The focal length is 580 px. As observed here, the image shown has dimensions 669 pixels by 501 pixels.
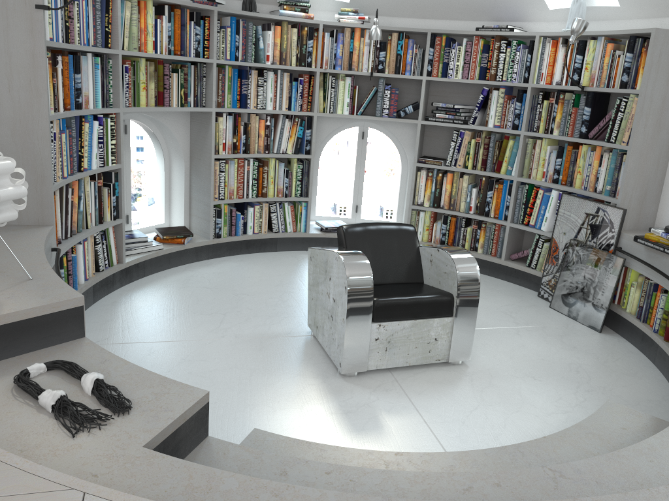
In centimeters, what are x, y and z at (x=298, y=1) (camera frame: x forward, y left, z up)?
(486, 30, 195)

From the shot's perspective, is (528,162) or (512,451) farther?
(528,162)

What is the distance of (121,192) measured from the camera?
407 centimetres

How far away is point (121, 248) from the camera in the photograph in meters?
4.18

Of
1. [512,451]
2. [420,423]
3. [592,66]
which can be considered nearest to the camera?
[512,451]

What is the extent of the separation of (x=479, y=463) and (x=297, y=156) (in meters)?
3.45

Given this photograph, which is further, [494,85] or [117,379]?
[494,85]

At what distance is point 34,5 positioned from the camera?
287cm

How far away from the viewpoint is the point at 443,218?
5.30 meters

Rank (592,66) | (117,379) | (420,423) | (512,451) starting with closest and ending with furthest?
1. (117,379)
2. (512,451)
3. (420,423)
4. (592,66)

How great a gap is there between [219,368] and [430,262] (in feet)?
4.58

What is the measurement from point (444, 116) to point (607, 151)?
1.42m

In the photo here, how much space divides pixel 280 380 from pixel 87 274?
5.27 ft

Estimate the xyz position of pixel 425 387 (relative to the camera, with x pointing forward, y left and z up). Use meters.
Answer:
(3.14, -0.49, -0.84)

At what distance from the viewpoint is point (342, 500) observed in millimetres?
1504

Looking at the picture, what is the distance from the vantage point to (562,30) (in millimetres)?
4444

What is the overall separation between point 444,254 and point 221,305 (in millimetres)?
1610

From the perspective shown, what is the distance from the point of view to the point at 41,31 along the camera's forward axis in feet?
9.53

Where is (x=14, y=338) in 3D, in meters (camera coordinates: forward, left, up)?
(2.08, 1.15, -0.38)

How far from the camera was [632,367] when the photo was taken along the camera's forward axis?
11.7 feet

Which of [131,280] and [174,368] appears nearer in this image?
[174,368]

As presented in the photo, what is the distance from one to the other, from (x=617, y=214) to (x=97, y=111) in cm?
356

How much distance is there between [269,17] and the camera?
4.76 meters
